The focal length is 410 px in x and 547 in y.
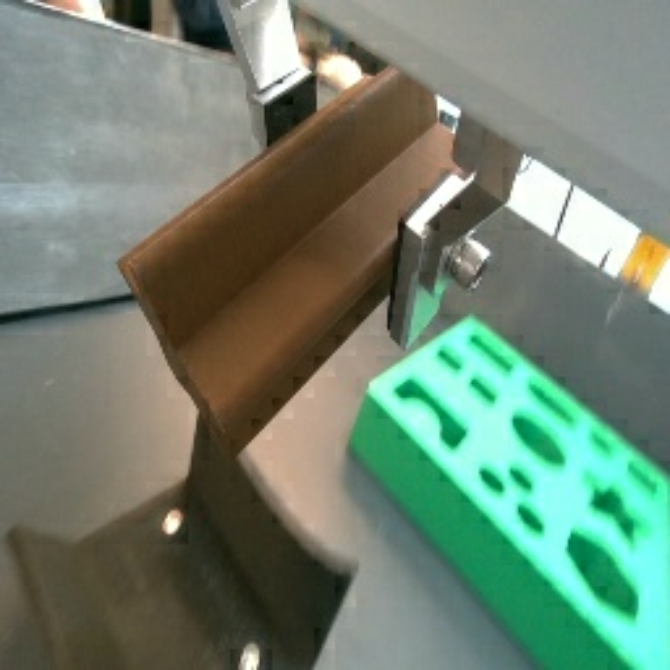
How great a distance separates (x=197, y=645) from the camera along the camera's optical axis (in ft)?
0.686

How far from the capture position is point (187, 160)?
1.453ft

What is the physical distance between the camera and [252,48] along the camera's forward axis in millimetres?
138

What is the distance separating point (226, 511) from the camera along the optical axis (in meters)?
0.245

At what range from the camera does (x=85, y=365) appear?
1.030 ft

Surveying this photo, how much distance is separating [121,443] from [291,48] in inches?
9.02

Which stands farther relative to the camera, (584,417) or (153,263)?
(584,417)

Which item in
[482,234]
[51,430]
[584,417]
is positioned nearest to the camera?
[51,430]

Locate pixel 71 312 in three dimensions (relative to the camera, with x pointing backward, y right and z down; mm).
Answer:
(-345, -218, -14)

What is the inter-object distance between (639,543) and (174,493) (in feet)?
1.157

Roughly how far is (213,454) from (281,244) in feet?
0.475

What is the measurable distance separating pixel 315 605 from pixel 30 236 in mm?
310

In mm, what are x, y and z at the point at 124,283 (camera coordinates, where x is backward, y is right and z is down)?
(-374, -187, -35)

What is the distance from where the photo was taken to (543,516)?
0.980 feet

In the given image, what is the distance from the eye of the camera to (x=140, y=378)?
1.065ft

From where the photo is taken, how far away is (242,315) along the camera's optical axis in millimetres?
125

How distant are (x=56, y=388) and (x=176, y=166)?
21.9cm

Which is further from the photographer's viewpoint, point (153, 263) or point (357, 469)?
point (357, 469)

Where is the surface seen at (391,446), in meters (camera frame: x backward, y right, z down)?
(-0.326, 0.051, 0.067)

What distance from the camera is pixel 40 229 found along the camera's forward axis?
33.3 cm

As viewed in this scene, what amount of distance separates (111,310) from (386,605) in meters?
0.294

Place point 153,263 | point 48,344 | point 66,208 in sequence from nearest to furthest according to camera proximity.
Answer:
point 153,263 → point 48,344 → point 66,208

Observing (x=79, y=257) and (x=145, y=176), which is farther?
(x=145, y=176)
